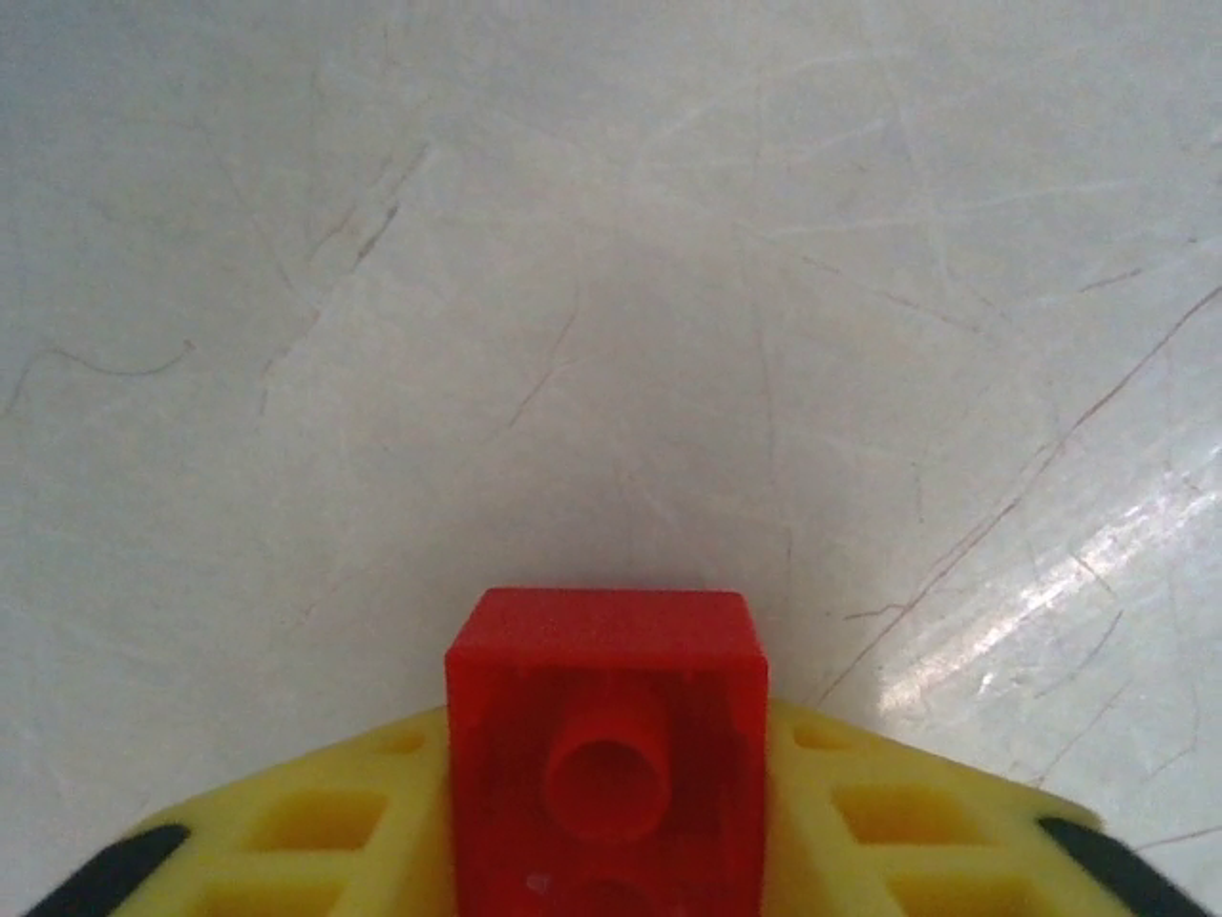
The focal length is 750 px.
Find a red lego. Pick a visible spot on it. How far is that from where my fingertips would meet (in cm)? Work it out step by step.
Where the fingertips would meet: pixel (606, 744), depth ≈ 9.3 cm
Red lego: pixel (608, 707), depth ≈ 7.2 cm
Forward = object depth − fingertip depth = 7.2 − 9.3 = -2.1 cm
Right of the fingertips ≈ 0.0 cm
Down from the fingertips ≈ -1.1 cm
Straight-line distance = √(forward² + right² + down²) = √((-2.1)² + 0.0² + (-1.1)²) = 2.4 cm
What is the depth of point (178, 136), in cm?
9.1
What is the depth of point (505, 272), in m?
0.090
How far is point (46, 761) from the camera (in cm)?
10.8
